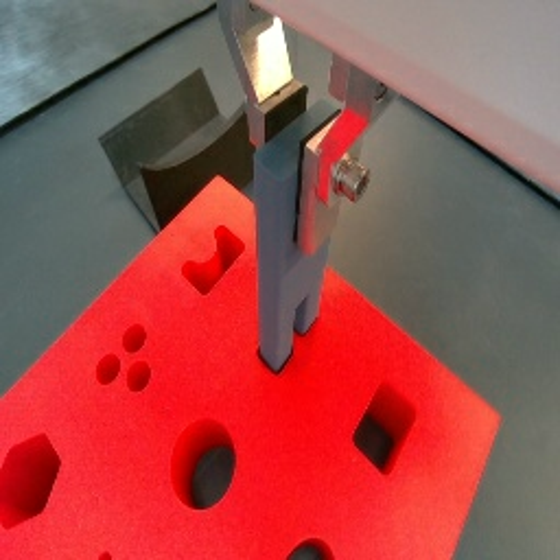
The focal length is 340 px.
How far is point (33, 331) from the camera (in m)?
0.272
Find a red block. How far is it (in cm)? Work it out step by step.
Pixel: (103, 438)
Edge pixels: (31, 369), (445, 369)
Size in the image = 445 - 31 = 414 px
Physical size ~ 25.0 cm
Distance from the camera = focal length * physical size / size in the image = 340 * 25.0 / 414 = 20.5 cm
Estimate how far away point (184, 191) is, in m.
0.282
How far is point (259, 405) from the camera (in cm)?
19.7
